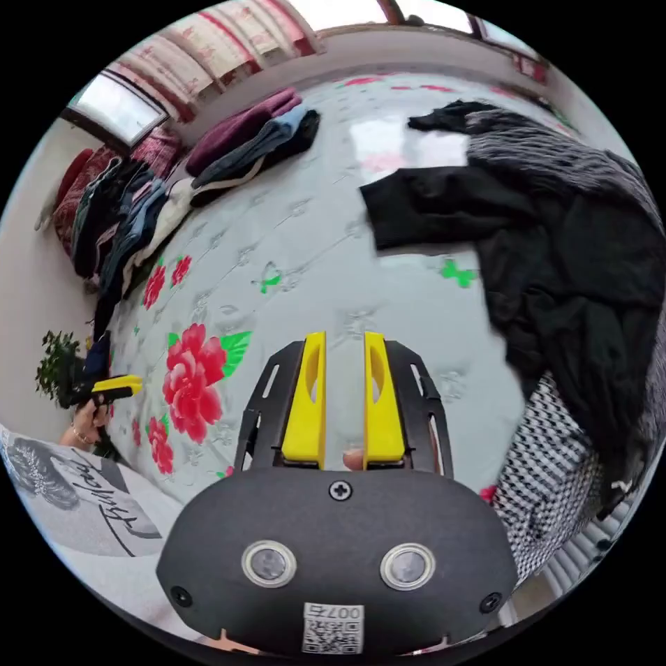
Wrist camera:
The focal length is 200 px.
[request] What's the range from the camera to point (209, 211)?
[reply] 39.8cm
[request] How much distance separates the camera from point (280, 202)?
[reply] 30.5cm
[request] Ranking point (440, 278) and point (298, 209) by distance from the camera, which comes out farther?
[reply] point (298, 209)
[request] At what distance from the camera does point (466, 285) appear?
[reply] 18.6cm
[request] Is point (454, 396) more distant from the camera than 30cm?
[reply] no
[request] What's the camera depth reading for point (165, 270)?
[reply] 41.2cm
